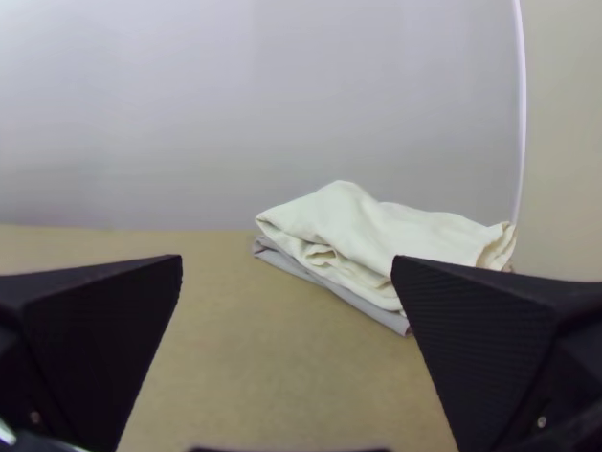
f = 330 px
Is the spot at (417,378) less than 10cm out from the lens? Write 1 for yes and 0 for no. 0
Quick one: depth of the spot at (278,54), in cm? The spot at (278,54) sits about 55.5cm away.
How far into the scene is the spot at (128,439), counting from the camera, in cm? Roughly 17.6cm from the viewpoint.
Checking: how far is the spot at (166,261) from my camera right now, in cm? 9.0cm or so.
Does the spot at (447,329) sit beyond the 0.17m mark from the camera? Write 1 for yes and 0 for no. 0
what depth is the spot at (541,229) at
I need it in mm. The camera is 611mm from the spot at (541,229).
